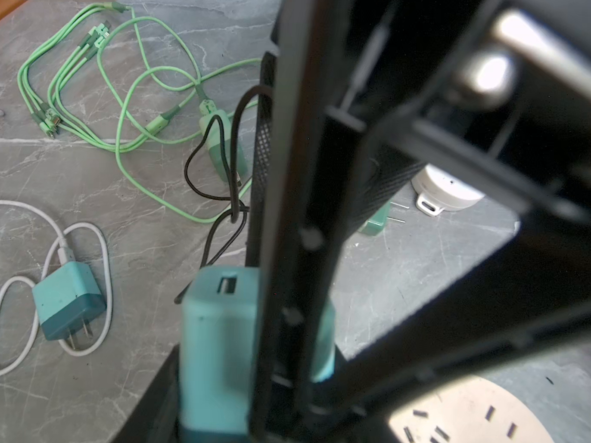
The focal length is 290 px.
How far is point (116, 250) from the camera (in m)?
0.266
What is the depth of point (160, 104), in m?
0.311
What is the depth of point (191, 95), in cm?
30.2
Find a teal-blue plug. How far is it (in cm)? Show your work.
Pixel: (70, 303)
Endpoints: (53, 272), (79, 330)
Span in the image = √((79 - 53)² + (330 - 272)²) = 64 px
Physical span ≈ 4.9 cm
Distance from the camera = focal length · physical span / span in the image = 290 · 4.9 / 64 = 22.2 cm
